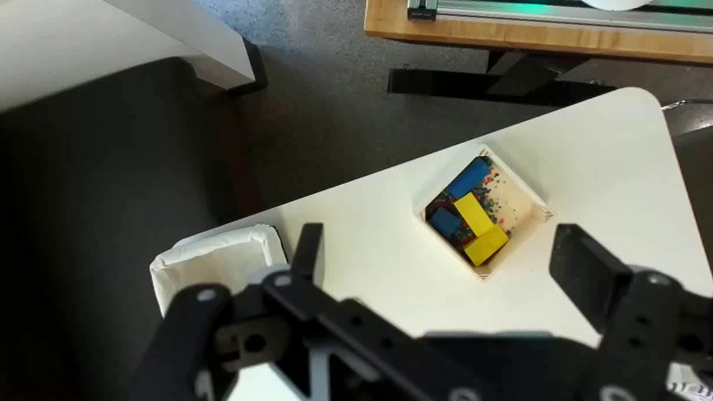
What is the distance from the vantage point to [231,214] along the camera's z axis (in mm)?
948

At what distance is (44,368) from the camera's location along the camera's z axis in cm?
94.7

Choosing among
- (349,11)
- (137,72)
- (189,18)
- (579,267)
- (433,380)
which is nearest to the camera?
(433,380)

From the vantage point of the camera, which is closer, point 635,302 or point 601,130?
point 635,302

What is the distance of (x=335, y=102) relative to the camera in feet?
4.505

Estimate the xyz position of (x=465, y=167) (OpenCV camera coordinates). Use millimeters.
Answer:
(150, -46, 588)

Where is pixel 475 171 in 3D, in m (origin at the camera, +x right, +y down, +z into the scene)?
(0.163, -0.040, 0.583)

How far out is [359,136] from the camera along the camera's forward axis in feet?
4.504

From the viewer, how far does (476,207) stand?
0.591 m

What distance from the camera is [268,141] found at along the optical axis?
1.414 meters

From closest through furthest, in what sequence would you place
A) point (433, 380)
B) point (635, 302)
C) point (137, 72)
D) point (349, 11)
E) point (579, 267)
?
point (433, 380), point (635, 302), point (579, 267), point (137, 72), point (349, 11)

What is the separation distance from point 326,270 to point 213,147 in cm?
47.2

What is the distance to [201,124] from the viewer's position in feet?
3.109

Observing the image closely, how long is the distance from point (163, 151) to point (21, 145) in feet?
1.122

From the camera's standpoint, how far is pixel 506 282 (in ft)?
2.015

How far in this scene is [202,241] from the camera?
2.093 feet

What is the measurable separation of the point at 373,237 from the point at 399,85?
32.21 inches

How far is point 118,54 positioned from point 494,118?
1013 millimetres

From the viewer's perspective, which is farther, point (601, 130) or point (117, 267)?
point (117, 267)

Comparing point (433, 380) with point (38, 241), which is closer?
point (433, 380)

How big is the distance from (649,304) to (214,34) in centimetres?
118.8

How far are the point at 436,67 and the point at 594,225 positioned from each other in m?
0.861

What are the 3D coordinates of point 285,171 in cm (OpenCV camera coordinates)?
(-23.8, -9.8, 141.7)
